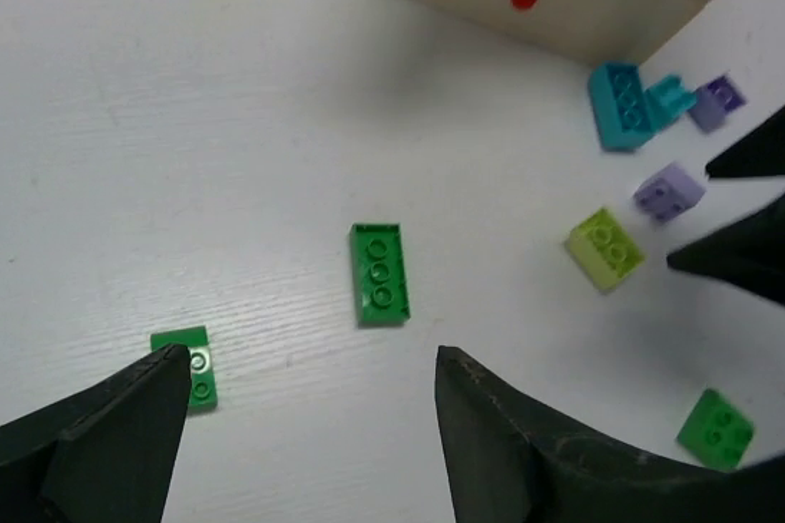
Counting items across the picture from one side, which side, left or right, should you count from for the dark green square plastic brick at x=718, y=433 to be counted after the small lime brick at x=600, y=245?
left

With pixel rows counted downward from the top edge, which has the smaller row number, the small lime brick at x=600, y=245 or the small teal brick at x=616, y=88?
the small teal brick

If a horizontal line swept down the image from its top edge, which would it touch first, the dark green square plastic brick at x=718, y=433 or the small teal brick at x=616, y=88?
the small teal brick

Reading across the image the way English is read, which one comes later, the dark green square plastic brick at x=718, y=433 or the small lime brick at x=600, y=245?
the dark green square plastic brick

